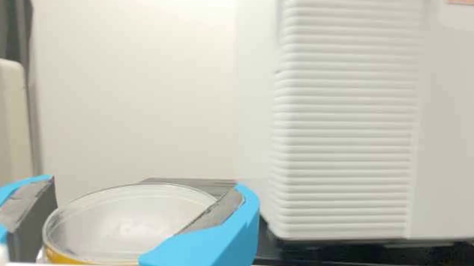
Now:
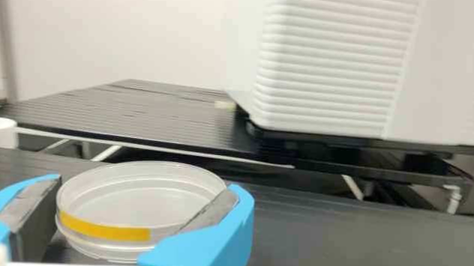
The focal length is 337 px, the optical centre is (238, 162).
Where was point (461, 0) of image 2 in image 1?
[455, 103]
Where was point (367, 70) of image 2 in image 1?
[376, 175]
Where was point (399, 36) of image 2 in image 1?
[401, 141]
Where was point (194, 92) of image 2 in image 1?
[213, 188]
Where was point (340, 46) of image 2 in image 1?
[346, 156]
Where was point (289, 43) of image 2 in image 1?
[297, 160]
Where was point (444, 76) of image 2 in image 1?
[454, 172]
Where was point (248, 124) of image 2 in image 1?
[268, 233]
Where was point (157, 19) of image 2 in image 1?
[174, 126]
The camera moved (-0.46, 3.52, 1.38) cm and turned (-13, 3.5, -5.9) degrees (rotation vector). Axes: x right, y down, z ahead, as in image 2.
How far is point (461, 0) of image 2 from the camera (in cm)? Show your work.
Same point in image 1: (455, 103)
Lens distortion: small
With the camera's turn undone = (455, 103) rotated by (13, -3.5, 5.9) degrees = (448, 46)
Shift in y = 46 - 0 = 46 px
Pixels from centre = 46 - 162 = -116 px
Depth = (focal length × move down - pixels from centre × move ahead) / shift = (337 × 3.52 - (-116) × 1.38) / 46 = (1186.24 - (-160.08)) / 46 = 1346.32 / 46 = 29.3 cm
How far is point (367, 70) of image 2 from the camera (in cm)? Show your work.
Same point in image 1: (376, 175)
Lens distortion: small
With the camera's turn undone = (376, 175) rotated by (13, -3.5, 5.9) degrees = (356, 112)
Shift in y = 112 - 70 = 42 px
Pixels from centre = 112 - 162 = -50 px
Depth = (focal length × move down - pixels from centre × move ahead) / shift = (337 × 3.52 - (-50) × 1.38) / 42 = (1186.24 - (-69)) / 42 = 1255.24 / 42 = 29.9 cm
